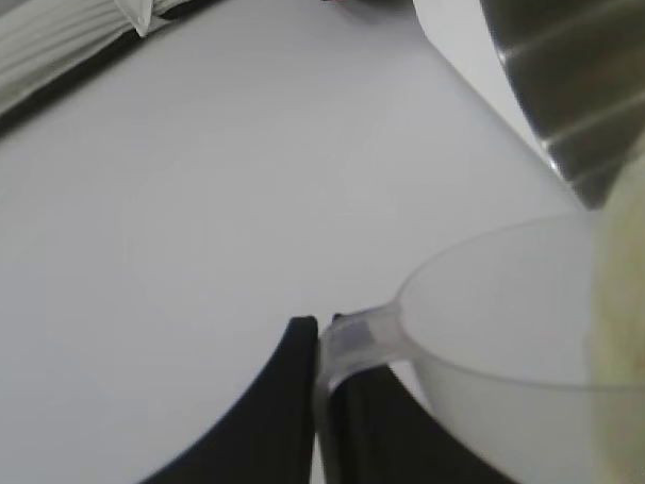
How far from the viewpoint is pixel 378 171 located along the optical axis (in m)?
0.60

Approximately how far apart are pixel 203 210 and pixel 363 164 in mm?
189

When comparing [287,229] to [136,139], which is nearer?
[287,229]

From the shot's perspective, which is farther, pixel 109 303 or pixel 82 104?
pixel 82 104

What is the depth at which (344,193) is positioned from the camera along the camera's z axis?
0.60m

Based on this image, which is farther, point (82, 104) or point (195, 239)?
point (82, 104)

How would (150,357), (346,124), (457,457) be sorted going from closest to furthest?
(457,457), (150,357), (346,124)

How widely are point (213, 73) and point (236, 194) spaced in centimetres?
23.0

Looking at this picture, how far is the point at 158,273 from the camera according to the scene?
0.59m

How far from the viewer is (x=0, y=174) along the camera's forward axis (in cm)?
73.2

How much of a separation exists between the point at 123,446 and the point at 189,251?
203 mm

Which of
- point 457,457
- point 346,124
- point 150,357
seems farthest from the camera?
point 346,124

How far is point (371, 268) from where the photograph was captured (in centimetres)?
53.5

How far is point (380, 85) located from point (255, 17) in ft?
0.88

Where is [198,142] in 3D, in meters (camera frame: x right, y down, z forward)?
(-0.157, -0.127, 0.694)

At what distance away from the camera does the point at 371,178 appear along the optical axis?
0.60 m

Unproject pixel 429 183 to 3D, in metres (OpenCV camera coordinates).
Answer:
(0.111, -0.061, 0.571)

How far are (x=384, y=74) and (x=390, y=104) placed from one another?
56 mm

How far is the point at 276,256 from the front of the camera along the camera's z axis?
0.57 meters

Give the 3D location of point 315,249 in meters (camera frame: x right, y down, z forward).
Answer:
(-0.007, 0.008, 0.566)

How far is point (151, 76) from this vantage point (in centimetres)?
78.8

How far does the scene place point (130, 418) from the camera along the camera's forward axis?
1.660 feet

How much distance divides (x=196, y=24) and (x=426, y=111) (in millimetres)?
417
